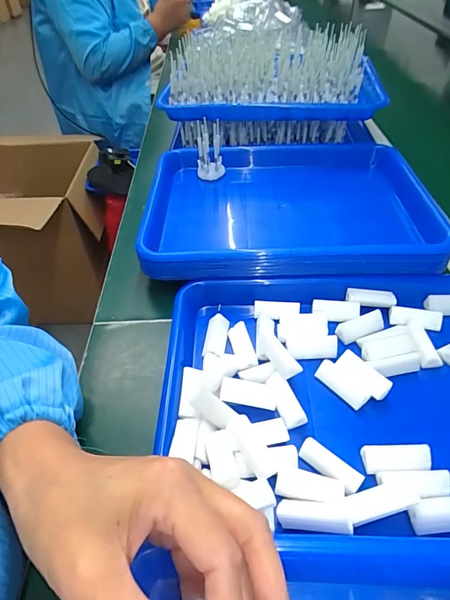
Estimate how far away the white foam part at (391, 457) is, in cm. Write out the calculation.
Opposite edges: (362, 460), (431, 457)
Physical size ≈ 5.0 cm
Apparent size = √((431 - 362)² + (460 - 457)²) = 69 px
Focal length ≈ 380 px
Distance = focal length · physical size / apparent size = 380 · 5.0 / 69 = 27.5 cm
